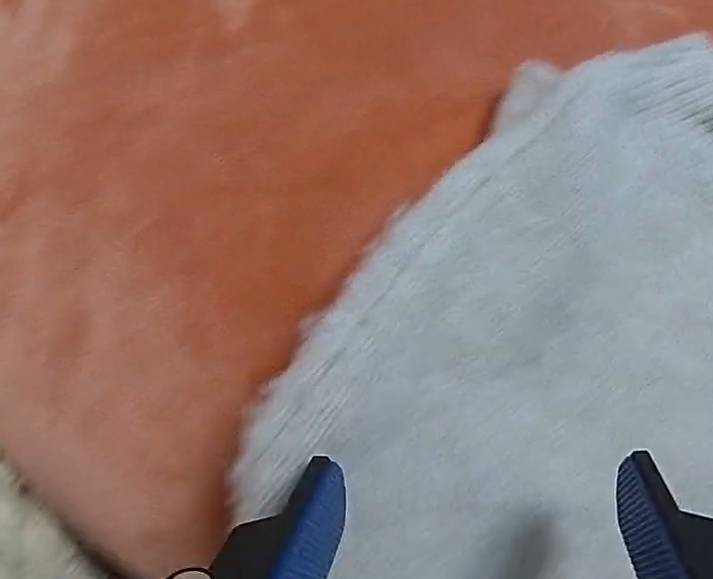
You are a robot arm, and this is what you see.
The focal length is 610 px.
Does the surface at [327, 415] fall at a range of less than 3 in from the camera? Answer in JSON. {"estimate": false}
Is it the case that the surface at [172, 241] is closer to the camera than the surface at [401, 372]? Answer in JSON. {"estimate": false}
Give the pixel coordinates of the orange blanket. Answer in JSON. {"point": [160, 106]}
